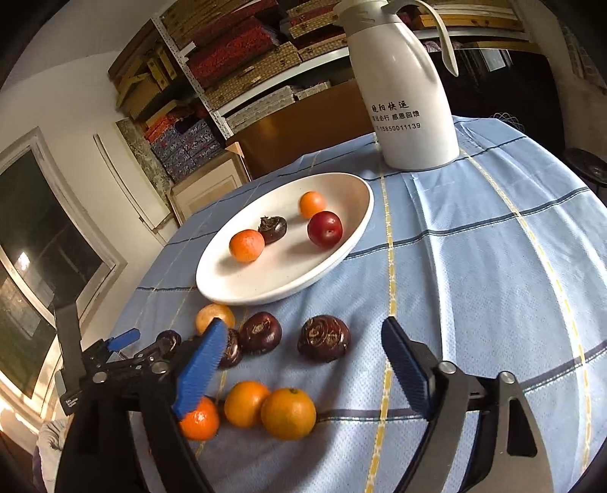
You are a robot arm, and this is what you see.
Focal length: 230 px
Query: Please report the distance between the lens and pixel (306, 252). (in cm) Just the number.
Result: 27.7
Query: Please report the distance between the lens and pixel (194, 427). (in cm) Just the number.
Result: 13.4
Query: Please report the distance between the lens and pixel (379, 68). (in cm) Just the number.
Result: 23.2
Query: Please report the distance between the lens and pixel (406, 255). (in cm) Just the number.
Result: 21.1
Query: Please report the distance between the lens and pixel (317, 387). (in cm) Just the number.
Result: 15.8
Query: Please report the distance between the lens and pixel (228, 200). (in cm) Just the number.
Result: 63.1
Query: Estimate depth: pixel (129, 253). (in cm) Just the number.
Result: 114.1
